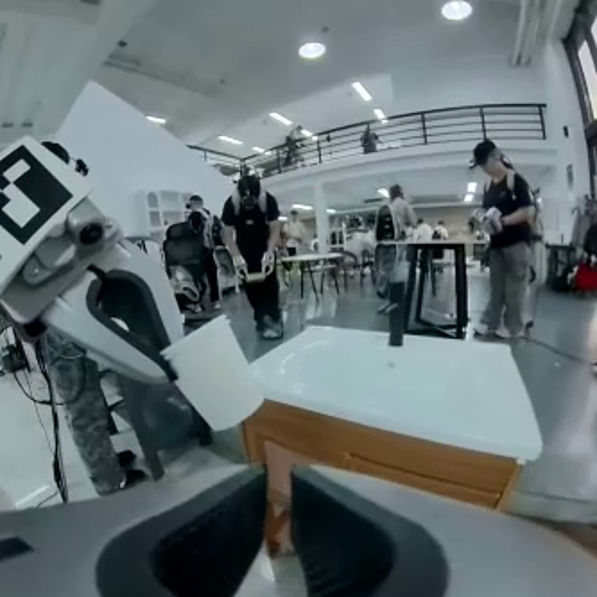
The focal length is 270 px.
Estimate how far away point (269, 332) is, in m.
2.351
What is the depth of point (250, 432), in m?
0.618
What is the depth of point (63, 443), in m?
1.507
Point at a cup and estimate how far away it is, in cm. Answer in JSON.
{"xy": [219, 373], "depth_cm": 20.8}
